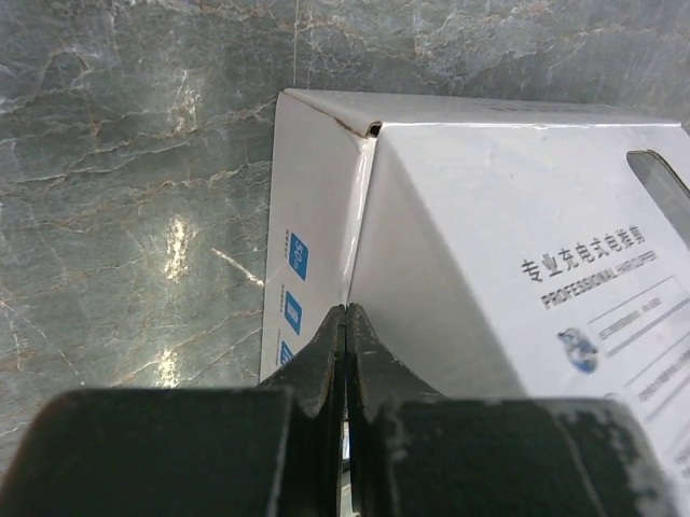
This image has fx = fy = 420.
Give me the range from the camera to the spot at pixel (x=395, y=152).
12.3 cm
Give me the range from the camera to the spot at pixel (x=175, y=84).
14.3 cm
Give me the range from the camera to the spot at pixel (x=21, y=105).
12.2 cm
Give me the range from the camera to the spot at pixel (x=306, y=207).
15.8 cm
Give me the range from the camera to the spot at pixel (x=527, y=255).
12.8 cm
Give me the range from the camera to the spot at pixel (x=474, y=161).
13.9 cm
